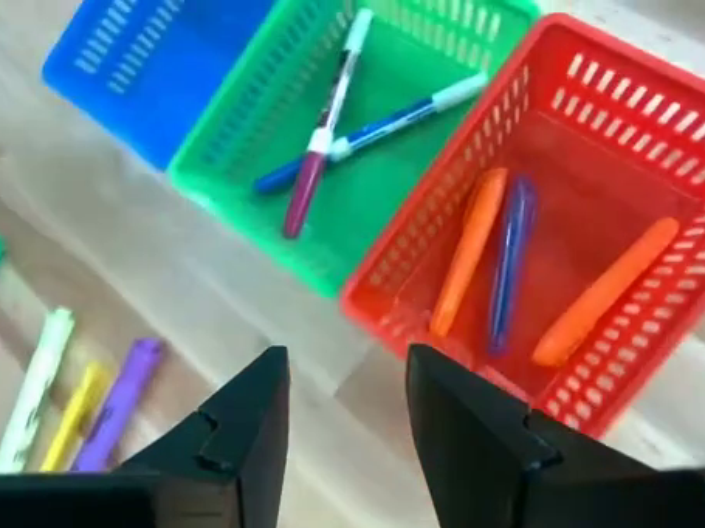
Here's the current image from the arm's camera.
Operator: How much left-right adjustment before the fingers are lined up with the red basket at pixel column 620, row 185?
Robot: Right by 5.5 inches
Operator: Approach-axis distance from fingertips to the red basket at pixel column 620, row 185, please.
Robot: Around 5.7 inches
